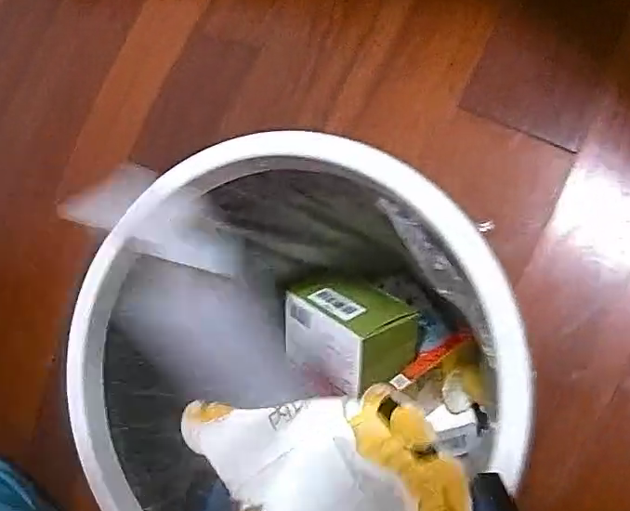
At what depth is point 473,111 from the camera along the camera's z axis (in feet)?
1.722

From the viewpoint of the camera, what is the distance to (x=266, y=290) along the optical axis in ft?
1.386

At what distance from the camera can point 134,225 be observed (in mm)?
305

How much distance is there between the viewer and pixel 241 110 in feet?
2.117

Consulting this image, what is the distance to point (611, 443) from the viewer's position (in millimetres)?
424

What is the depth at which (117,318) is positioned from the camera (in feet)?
1.072

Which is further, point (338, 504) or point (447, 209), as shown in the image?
point (447, 209)

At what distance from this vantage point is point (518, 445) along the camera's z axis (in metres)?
0.210

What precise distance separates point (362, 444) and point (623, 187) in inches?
17.15

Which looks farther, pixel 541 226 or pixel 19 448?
pixel 19 448

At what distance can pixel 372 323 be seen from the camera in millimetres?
398

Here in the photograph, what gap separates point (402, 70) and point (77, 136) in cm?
47.7

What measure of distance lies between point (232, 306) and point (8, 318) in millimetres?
568

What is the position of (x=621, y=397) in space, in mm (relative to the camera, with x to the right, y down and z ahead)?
(260, 114, 427)

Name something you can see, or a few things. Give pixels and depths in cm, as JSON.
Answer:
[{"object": "green box", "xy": [350, 332], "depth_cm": 38.8}]

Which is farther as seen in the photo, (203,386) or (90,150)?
(90,150)

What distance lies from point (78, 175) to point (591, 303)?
662 mm

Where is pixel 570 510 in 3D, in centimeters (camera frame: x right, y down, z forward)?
(22.2, 21.7, 42.8)
